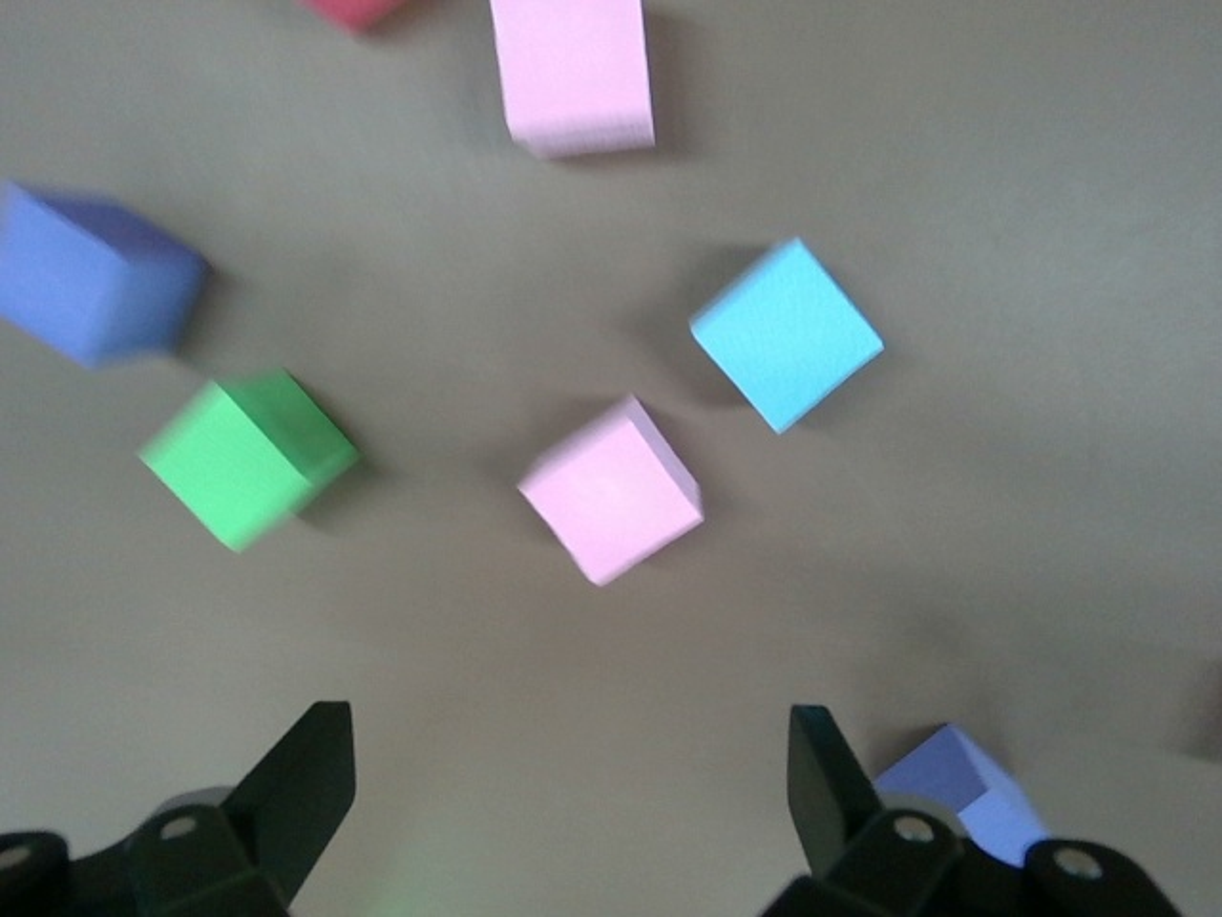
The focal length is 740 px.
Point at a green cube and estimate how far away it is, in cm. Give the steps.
Pixel: (252, 449)
Opposite edges: (189, 507), (308, 398)
Apparent span = √((308 - 189)² + (507 - 398)²) = 161 px
Actual span ≈ 8.2 cm
Distance = focal length × actual span / apparent span = 740 × 8.2 / 161 = 37.7 cm
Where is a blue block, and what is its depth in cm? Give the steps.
Pixel: (783, 333)
Opposite edges: (739, 279), (830, 390)
Apparent span = √((830 - 739)² + (390 - 279)²) = 144 px
Actual span ≈ 6.3 cm
Distance = focal length × actual span / apparent span = 740 × 6.3 / 144 = 32.4 cm
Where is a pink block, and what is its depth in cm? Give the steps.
Pixel: (575, 67)
Opposite edges: (502, 80), (647, 66)
Apparent span = √((647 - 502)² + (80 - 66)²) = 146 px
Actual span ≈ 6.0 cm
Distance = focal length × actual span / apparent span = 740 × 6.0 / 146 = 30.4 cm
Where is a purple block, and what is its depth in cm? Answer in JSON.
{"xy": [948, 768], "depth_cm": 41.1}
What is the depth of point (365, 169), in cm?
37.7
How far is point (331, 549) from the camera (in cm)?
43.6
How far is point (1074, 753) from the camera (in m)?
0.43
